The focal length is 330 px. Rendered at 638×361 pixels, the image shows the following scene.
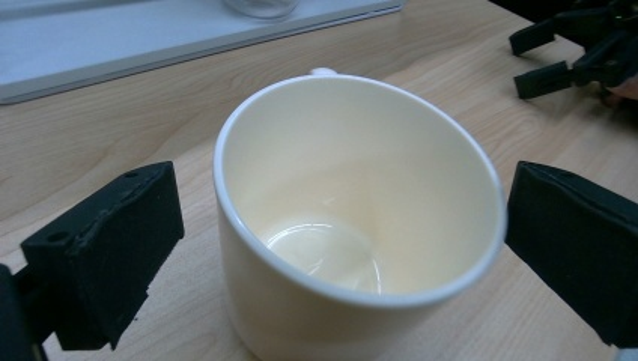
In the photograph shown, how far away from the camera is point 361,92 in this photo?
12.1 cm

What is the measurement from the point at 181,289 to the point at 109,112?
0.136m

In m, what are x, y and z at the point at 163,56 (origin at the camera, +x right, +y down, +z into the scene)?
(-0.117, -0.093, 0.243)

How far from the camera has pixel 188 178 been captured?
18.9 cm

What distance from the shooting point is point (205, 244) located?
16.5 cm

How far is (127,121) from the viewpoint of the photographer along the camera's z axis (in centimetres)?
20.9

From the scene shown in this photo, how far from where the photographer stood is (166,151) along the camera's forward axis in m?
0.199

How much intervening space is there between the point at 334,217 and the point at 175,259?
0.262 ft

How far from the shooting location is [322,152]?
130 millimetres

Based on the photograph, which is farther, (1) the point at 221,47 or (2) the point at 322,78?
(1) the point at 221,47

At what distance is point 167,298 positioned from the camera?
0.146m

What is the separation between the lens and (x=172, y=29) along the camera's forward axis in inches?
10.19

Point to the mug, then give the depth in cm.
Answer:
[354,218], 15.6 cm

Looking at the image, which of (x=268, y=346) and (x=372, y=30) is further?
(x=372, y=30)

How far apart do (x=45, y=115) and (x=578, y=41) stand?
46.8 centimetres

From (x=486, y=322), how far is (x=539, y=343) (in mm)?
27

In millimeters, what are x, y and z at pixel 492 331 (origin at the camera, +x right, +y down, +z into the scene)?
(86, 74, 160)

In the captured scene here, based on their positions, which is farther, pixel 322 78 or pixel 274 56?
pixel 274 56
